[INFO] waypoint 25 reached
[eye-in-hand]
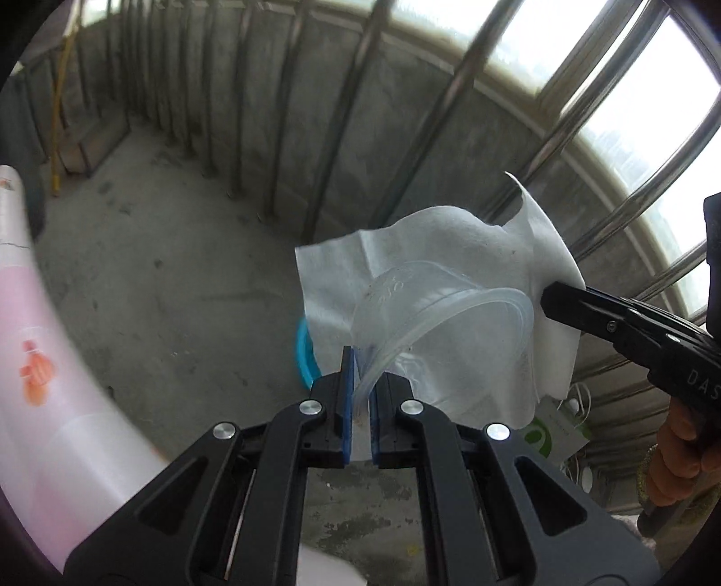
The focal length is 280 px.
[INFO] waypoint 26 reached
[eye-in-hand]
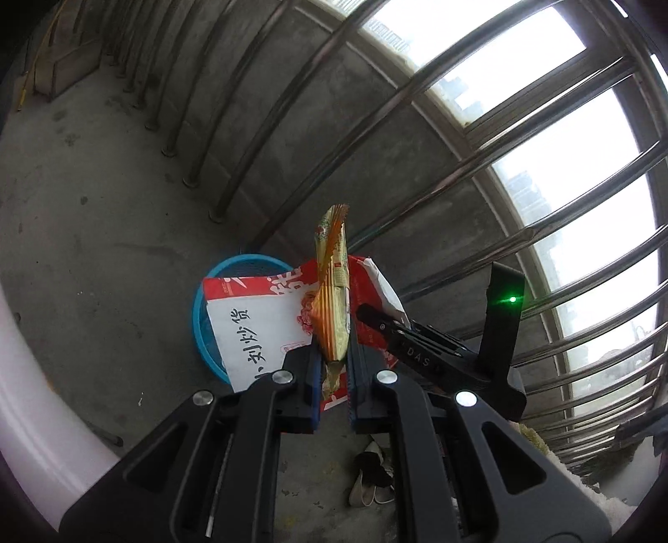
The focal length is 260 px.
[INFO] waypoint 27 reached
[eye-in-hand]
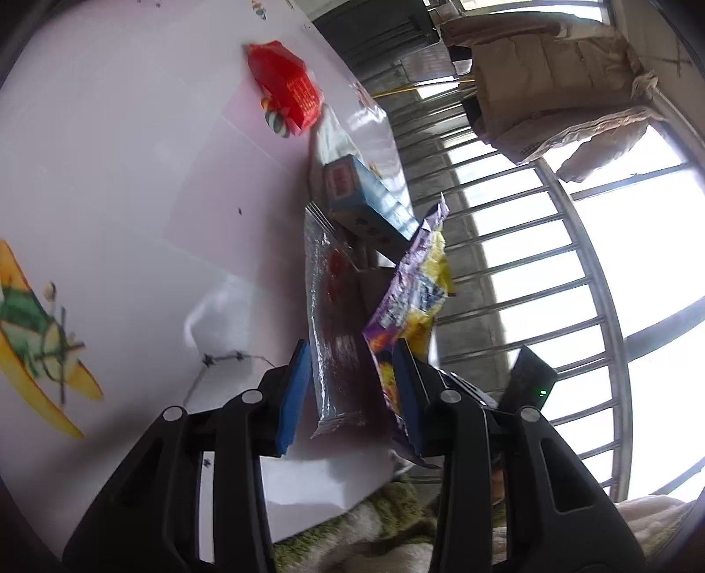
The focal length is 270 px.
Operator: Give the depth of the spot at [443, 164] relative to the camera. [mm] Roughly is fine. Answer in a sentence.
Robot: It's about 1308 millimetres away.
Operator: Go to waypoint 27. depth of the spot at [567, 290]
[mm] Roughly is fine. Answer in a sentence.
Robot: That's 782 millimetres.
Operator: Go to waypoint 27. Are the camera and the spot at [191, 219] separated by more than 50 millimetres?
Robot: yes
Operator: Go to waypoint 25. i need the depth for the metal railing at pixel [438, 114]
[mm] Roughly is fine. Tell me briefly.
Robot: 340 millimetres, roughly.
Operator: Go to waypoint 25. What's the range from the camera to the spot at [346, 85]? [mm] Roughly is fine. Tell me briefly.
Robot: Estimated at 371 millimetres.
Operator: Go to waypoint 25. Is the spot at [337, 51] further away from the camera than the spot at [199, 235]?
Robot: no
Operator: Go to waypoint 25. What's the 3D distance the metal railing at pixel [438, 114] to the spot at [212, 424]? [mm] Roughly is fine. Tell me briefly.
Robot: 719 millimetres or so.
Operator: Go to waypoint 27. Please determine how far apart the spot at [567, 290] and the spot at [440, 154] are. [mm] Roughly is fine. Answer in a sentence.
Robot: I get 984 millimetres.
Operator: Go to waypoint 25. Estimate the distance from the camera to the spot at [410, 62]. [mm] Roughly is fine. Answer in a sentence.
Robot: The camera is 380 millimetres from the spot at [410, 62].
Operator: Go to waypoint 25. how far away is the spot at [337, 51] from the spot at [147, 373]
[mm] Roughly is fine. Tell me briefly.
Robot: ~802 millimetres
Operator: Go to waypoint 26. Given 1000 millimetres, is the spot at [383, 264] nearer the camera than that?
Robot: yes
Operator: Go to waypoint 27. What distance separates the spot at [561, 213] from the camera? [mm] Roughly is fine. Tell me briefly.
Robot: 847 millimetres from the camera.
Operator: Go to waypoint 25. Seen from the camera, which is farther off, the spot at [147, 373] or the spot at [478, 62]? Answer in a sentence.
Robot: The spot at [147, 373] is the farther one.
